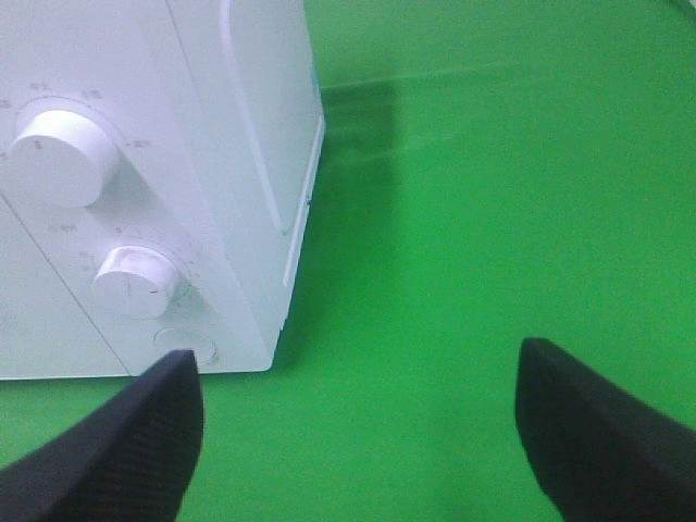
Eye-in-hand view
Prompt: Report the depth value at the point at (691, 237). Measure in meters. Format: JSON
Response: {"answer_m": 0.417}

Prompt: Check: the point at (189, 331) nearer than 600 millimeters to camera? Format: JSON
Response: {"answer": true}

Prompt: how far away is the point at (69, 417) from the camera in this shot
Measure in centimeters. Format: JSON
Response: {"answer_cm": 7.8}

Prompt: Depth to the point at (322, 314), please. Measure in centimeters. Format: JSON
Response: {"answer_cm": 38.6}

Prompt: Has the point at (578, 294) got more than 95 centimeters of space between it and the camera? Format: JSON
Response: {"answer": false}

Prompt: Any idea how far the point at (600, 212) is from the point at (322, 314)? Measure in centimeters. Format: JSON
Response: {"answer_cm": 24.5}

